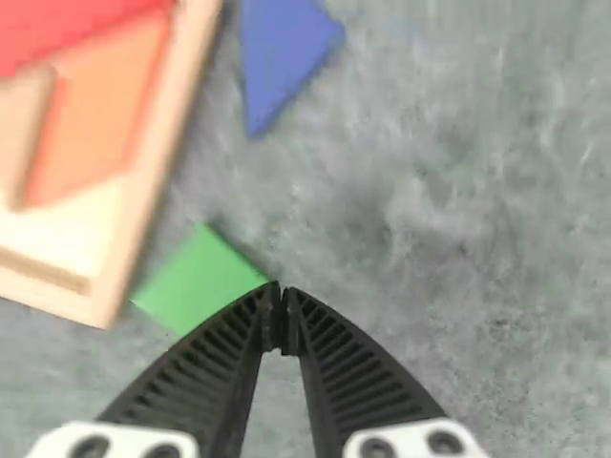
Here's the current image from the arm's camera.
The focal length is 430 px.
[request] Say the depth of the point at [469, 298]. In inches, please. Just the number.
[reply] 6.4
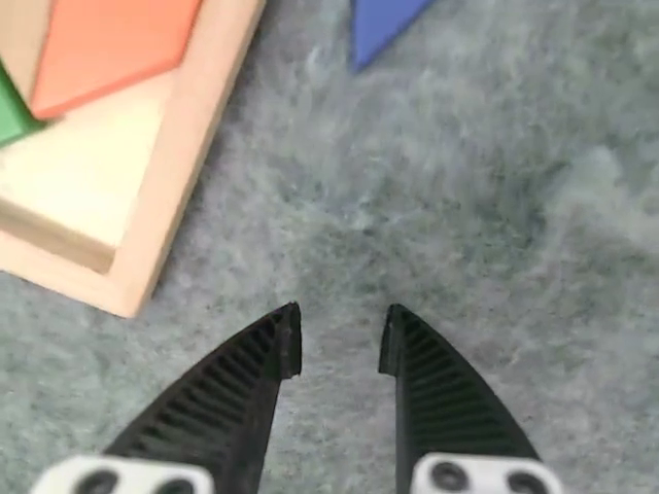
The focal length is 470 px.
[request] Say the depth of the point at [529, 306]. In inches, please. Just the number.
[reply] 4.9
